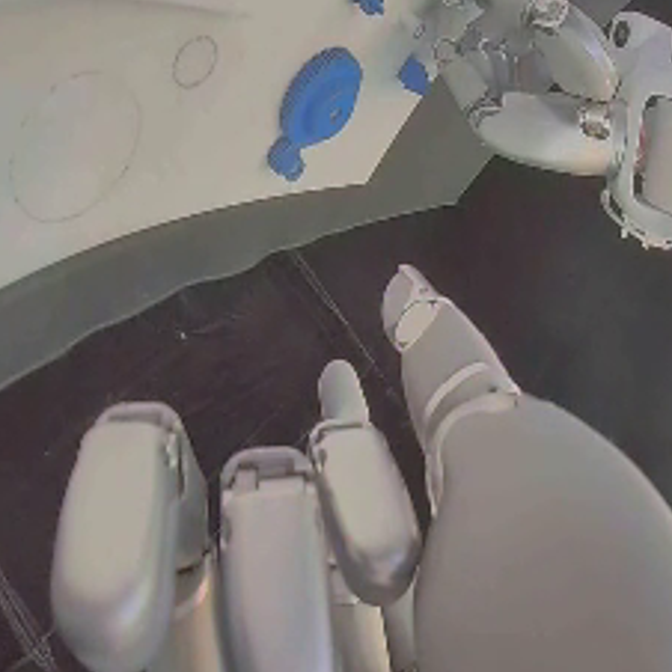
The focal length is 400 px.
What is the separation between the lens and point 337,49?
25.0cm

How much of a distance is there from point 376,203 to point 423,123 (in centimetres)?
12.0

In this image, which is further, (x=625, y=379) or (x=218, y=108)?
(x=625, y=379)

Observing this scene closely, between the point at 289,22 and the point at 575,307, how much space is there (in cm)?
105.9

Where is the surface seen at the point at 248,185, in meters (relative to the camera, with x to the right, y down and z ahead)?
(-0.067, -0.089, 0.301)

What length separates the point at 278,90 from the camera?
0.808 feet

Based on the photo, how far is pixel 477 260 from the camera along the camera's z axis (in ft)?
3.488

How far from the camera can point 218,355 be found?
906mm

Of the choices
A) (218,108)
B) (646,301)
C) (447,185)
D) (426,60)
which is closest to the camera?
(218,108)

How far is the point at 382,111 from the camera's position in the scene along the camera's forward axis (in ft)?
1.174

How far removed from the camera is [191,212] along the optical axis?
0.271 metres

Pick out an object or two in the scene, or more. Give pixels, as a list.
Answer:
- board (28, 84)

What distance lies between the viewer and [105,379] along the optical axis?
2.496ft

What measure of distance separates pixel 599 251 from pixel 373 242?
64.1 centimetres

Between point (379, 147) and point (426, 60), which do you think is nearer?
point (426, 60)

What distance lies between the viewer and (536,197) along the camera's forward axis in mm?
983

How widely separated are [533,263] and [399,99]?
2.707 ft

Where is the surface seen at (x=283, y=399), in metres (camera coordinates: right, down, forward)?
(-0.123, 0.116, 0.950)
